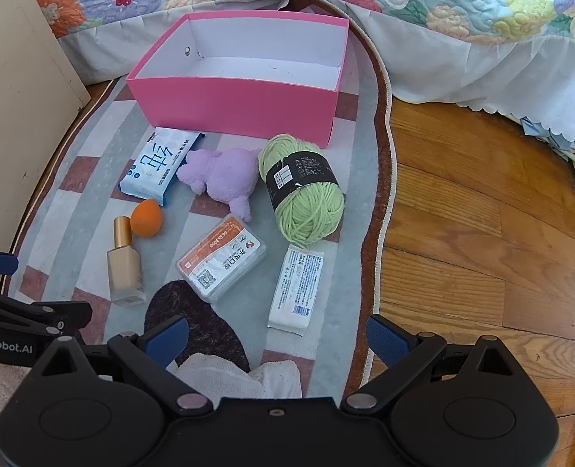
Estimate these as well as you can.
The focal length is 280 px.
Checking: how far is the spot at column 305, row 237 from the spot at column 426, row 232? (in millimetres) around 177 mm
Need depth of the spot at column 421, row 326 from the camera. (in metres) around 0.305 m
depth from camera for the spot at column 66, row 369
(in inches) around 2.4 in
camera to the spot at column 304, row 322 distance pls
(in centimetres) around 27.8 cm
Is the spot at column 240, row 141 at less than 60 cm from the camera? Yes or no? yes
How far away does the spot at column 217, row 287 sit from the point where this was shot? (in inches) around 11.0 in
